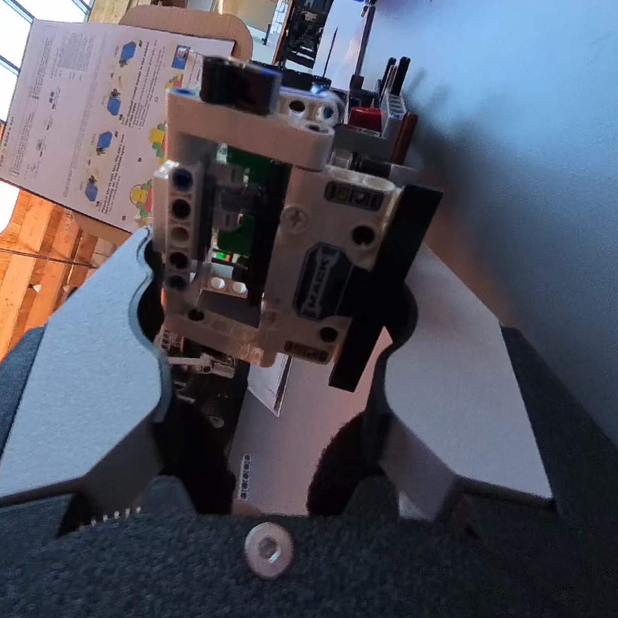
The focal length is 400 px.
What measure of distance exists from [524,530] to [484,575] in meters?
0.012

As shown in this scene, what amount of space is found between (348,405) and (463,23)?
0.185 meters

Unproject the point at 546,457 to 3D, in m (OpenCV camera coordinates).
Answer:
(0.037, 0.023, 0.071)

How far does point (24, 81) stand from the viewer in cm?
62.5

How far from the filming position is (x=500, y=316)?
117 millimetres

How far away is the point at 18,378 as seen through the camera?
0.244 ft

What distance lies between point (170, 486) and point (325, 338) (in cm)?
6.2

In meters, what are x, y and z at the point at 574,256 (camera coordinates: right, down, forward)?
(0.061, -0.013, 0.098)

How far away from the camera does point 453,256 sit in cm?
14.5

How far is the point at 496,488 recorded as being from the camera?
2.60 inches

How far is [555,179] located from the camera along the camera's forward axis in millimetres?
108

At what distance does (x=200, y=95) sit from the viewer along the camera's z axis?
0.285 ft

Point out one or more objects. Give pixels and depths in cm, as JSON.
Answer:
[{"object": "cardboard backing", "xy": [197, 23], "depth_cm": 49.7}]

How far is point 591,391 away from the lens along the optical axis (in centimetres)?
8.8
